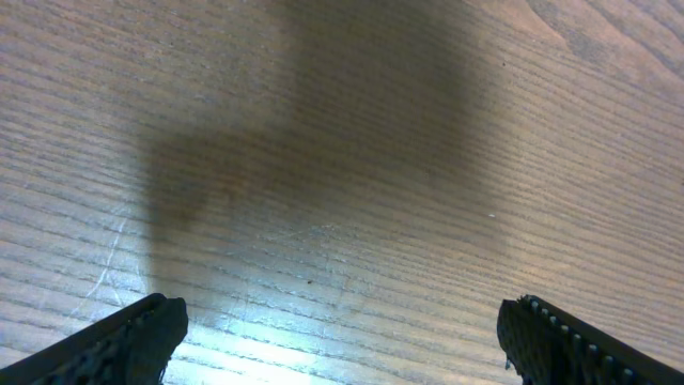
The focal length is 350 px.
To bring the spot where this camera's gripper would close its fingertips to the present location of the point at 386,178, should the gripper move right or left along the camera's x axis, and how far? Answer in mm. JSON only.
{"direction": "right", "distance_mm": 18}

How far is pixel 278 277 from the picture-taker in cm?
13.8

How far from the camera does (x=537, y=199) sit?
16.3 cm

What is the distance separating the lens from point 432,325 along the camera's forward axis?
6.14 inches

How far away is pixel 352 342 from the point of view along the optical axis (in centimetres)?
14.8

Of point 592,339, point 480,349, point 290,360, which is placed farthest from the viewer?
point 480,349

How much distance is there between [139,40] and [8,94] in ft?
0.146

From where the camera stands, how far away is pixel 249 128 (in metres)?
0.131

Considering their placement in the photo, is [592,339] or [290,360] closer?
[592,339]

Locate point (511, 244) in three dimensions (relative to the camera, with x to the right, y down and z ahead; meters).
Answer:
(0.078, 0.024, 0.162)

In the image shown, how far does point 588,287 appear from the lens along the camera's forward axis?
6.86 inches

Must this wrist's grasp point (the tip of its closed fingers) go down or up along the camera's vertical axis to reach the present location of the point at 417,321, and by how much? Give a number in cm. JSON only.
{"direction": "down", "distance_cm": 2.3}

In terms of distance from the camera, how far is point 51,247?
11.9 centimetres

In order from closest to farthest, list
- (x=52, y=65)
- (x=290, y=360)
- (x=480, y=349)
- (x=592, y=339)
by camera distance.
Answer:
(x=592, y=339), (x=52, y=65), (x=290, y=360), (x=480, y=349)

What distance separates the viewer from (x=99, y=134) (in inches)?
4.70

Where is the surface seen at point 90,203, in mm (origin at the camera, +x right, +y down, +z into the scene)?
(-89, 4, 121)

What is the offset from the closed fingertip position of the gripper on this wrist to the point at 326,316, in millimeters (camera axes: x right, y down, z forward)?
(-7, 17, 49)

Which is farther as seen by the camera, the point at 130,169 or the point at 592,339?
the point at 130,169

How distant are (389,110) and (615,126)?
0.118 meters

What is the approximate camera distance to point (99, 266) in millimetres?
123

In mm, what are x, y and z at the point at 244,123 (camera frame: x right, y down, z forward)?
(-38, -26, 130)

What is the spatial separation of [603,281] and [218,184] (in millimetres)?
192

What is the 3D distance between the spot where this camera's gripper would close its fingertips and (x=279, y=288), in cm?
5.0

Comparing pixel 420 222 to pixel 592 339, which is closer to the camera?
pixel 592 339

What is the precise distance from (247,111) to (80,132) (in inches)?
2.22

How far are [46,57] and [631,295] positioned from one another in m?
0.278

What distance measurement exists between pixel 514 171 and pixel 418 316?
0.259 ft
